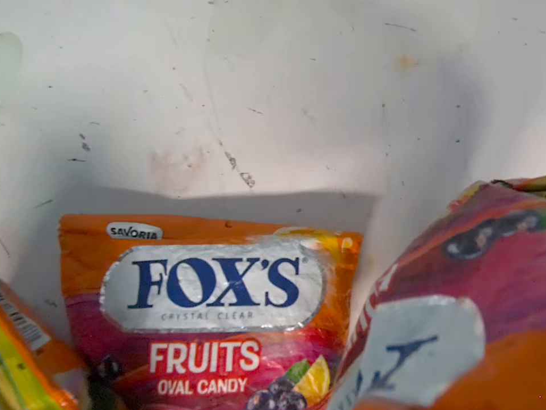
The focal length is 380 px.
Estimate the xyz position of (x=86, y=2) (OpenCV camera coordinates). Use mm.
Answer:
(-91, -98, 226)

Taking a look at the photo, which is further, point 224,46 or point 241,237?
point 224,46

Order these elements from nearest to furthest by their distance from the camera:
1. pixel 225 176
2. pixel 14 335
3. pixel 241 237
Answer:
pixel 14 335 → pixel 241 237 → pixel 225 176

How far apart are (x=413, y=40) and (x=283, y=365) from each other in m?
0.17

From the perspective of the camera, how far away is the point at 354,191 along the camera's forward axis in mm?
200

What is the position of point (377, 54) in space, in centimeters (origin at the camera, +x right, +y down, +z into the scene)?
(5.8, -7.7, 20.0)

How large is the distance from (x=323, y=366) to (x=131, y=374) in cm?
7.9

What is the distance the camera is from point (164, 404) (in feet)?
0.56

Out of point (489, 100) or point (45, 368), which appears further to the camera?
point (489, 100)

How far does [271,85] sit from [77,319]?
5.26 inches

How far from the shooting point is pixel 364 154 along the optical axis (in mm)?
199

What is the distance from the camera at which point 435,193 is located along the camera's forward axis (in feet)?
0.63

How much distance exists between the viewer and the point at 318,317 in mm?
172

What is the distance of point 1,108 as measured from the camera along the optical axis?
230mm

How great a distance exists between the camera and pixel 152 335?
0.18 metres

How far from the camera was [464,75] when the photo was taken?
191mm

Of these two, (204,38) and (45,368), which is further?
(204,38)

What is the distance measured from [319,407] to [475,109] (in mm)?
160

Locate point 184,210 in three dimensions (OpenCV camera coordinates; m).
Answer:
(-0.041, 0.002, 0.214)

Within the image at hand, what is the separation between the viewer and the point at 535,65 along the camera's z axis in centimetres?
18.4

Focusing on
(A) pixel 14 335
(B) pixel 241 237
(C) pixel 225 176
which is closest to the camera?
(A) pixel 14 335

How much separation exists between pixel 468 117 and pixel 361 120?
6.0 cm

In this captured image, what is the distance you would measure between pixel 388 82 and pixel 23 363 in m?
0.18
